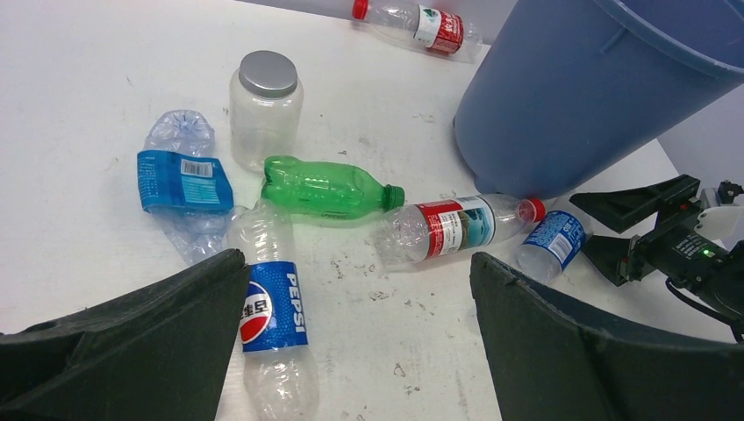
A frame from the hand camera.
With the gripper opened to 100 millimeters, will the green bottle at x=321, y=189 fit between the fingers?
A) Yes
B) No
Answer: A
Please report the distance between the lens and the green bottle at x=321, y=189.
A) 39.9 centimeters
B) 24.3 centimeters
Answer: A
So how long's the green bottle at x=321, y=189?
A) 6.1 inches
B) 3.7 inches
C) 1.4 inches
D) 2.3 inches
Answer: A
